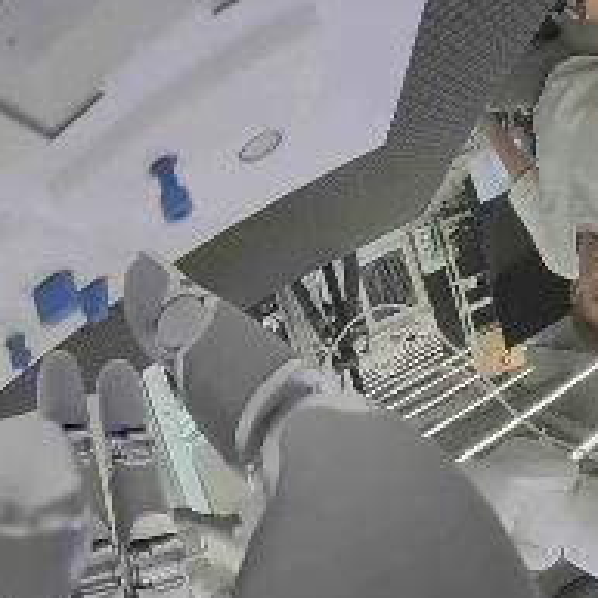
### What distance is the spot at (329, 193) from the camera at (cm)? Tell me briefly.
In camera coordinates, the spot at (329, 193) has a depth of 36.2 cm.

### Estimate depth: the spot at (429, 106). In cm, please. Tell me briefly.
The camera sees the spot at (429, 106) at a depth of 28.3 cm.

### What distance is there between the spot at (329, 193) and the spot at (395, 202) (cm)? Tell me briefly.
The spot at (329, 193) and the spot at (395, 202) sit about 16.7 cm from each other.

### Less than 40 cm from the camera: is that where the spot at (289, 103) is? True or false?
true

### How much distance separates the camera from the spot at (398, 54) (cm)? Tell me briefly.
The distance from the camera to the spot at (398, 54) is 19.3 cm.

